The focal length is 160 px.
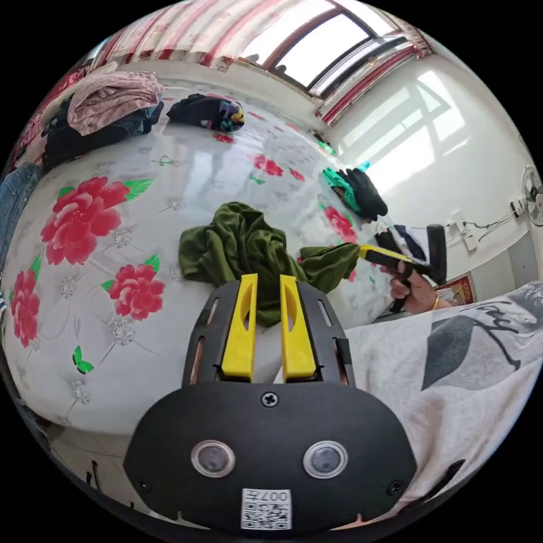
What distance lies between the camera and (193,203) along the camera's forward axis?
0.253m

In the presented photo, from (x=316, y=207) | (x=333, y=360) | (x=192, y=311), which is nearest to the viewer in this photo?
(x=333, y=360)

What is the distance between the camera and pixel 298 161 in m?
0.638

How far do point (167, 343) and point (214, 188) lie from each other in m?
0.300

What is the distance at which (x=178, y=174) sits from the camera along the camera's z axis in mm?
258

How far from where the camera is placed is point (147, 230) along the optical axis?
0.191 meters

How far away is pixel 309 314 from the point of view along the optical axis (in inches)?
3.44

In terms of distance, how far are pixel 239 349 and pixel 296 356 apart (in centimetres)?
2.6

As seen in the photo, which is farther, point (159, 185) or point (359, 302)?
point (359, 302)

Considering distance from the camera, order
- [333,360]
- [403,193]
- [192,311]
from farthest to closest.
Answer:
[403,193], [192,311], [333,360]

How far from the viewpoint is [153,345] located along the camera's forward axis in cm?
14.5

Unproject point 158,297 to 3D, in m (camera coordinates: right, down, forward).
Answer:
(-0.149, 0.028, 0.172)

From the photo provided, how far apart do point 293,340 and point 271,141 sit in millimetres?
853

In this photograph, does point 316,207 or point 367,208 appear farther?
point 367,208

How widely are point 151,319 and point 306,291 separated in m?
0.184

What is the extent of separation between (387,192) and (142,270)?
167.6cm

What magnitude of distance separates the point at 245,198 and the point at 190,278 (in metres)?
0.223

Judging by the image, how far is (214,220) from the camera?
0.228 m

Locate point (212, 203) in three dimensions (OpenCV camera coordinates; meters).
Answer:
(-0.118, -0.138, 0.276)

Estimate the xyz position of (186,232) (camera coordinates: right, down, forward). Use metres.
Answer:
(-0.133, -0.066, 0.218)

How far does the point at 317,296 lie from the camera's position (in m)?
0.100

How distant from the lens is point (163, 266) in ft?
0.621
